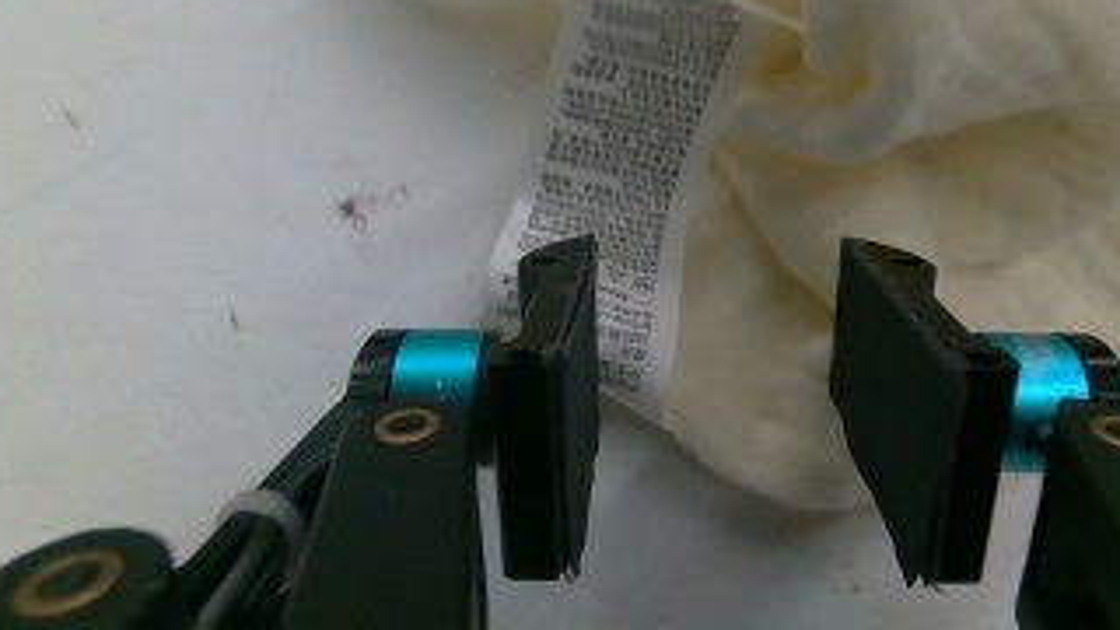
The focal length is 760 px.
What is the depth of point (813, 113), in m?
0.11
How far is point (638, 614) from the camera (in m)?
0.11
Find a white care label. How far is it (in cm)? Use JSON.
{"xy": [656, 43], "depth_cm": 10.8}
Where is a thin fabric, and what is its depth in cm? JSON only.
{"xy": [957, 155], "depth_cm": 12.3}
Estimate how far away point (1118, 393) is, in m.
0.08
